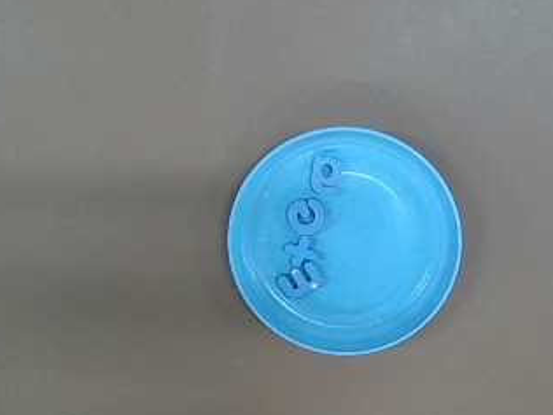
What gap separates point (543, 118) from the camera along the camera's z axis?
0.552 m

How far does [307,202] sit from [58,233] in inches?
8.92

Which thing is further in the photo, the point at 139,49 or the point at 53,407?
the point at 53,407

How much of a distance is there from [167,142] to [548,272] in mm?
351

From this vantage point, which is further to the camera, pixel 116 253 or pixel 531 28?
pixel 116 253

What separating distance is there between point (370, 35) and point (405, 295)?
0.222 m

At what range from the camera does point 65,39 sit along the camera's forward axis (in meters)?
0.595

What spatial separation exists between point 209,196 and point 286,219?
7.1 centimetres

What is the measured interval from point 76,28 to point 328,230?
27.0 centimetres

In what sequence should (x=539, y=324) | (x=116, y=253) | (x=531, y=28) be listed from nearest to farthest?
(x=531, y=28) < (x=539, y=324) < (x=116, y=253)

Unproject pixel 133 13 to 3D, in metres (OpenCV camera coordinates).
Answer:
(-0.116, -0.160, 0.583)

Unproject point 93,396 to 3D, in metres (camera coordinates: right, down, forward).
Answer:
(-0.172, 0.180, 0.651)

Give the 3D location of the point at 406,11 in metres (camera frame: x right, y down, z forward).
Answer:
(0.107, -0.160, 0.554)

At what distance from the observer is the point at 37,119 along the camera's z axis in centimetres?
61.0

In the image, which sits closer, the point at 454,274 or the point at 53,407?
the point at 454,274

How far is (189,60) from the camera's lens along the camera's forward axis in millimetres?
584

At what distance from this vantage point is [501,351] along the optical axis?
1.941ft

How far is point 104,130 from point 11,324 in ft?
0.674

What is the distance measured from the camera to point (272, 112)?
1.912 feet

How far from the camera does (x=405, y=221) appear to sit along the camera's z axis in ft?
1.899

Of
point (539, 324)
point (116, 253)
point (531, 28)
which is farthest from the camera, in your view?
point (116, 253)

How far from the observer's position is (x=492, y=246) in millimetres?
576

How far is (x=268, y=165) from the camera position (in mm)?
570
